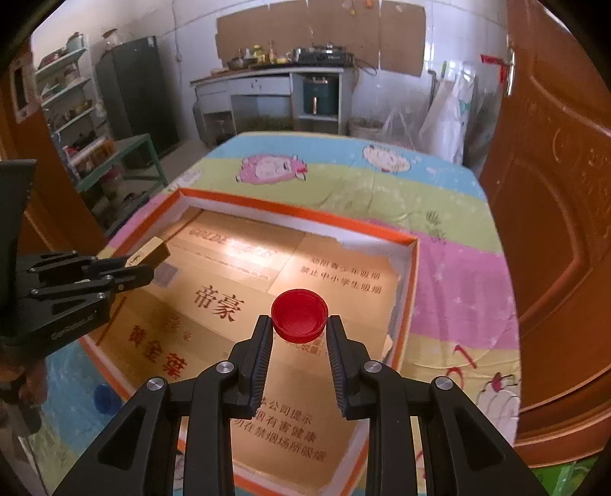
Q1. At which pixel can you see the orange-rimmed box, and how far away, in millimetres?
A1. (298, 209), 231 mm

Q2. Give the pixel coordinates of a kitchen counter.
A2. (267, 76)

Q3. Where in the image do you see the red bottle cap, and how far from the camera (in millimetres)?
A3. (300, 313), 122 mm

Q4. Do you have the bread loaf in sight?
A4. No

